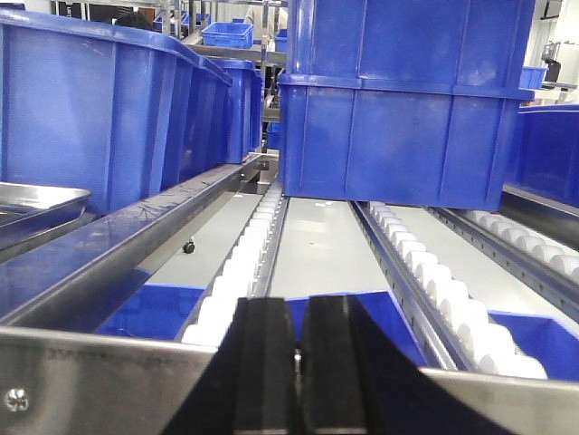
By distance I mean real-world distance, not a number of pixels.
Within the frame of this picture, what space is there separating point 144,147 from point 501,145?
483 millimetres

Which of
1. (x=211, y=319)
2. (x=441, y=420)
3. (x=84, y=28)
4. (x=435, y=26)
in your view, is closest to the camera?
(x=441, y=420)

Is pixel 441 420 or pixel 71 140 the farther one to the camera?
pixel 71 140

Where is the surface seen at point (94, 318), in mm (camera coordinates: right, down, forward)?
(-113, 67, 264)

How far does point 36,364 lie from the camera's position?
16.2 centimetres

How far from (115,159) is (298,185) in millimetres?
311

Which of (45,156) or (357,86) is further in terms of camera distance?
(357,86)

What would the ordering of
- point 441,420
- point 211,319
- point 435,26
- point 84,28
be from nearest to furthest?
point 441,420
point 211,319
point 84,28
point 435,26

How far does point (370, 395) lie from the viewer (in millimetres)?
75

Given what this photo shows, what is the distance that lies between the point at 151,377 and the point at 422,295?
24.1 cm

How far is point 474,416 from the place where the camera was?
67 millimetres

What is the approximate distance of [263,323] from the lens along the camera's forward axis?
0.100 metres

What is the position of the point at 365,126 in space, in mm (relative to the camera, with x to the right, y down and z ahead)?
(110, -110, 638)

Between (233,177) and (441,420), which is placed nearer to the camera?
(441,420)

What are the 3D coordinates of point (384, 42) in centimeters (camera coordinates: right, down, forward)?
(13.1, -22.0, 61.6)

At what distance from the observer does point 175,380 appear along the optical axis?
0.166 meters

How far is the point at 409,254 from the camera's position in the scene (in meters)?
0.435

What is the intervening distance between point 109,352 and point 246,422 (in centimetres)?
11.0

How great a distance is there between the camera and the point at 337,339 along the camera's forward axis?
94mm

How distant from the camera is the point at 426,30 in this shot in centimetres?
60.9

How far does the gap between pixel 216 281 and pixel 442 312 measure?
15.8cm

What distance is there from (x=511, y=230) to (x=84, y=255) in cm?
48.0

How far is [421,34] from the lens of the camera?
61.0 cm
